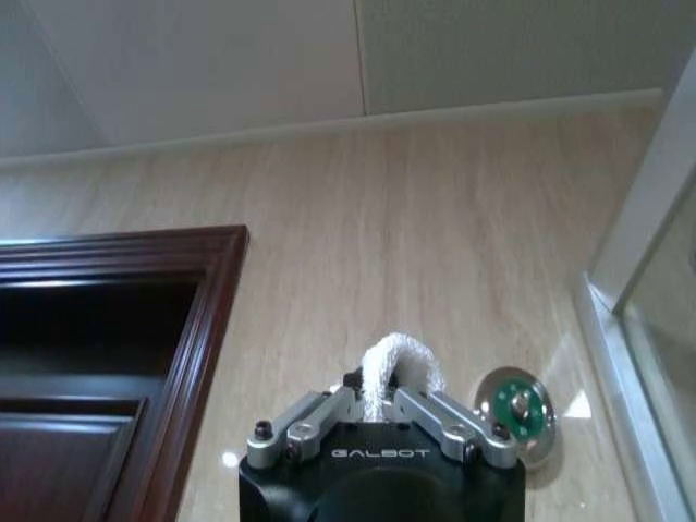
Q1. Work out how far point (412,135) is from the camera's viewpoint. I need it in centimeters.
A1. 69.8 centimeters

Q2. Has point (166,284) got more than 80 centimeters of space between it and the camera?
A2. no

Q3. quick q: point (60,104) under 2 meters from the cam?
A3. yes

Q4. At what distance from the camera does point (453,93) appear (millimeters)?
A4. 670 millimeters

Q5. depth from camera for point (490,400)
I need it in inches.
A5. 16.0 inches

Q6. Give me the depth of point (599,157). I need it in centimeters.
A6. 59.8 centimeters

